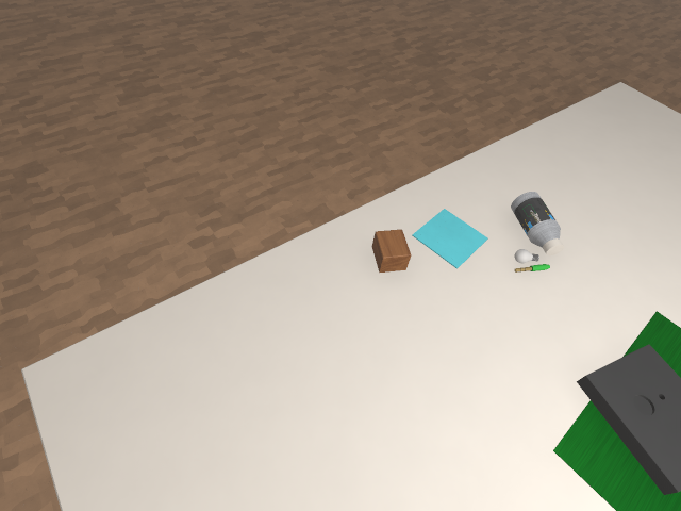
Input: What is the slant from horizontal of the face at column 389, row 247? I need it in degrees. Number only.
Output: 0
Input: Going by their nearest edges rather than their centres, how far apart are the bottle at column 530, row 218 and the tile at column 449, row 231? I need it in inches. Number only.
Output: 2.6
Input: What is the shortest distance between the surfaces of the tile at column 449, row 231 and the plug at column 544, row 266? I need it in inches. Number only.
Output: 2.7
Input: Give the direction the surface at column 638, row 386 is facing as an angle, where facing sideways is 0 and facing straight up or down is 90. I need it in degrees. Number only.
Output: 90
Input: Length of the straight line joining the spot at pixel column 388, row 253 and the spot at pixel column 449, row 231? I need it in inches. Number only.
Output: 6.1
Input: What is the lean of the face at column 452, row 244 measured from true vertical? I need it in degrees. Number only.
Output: 90
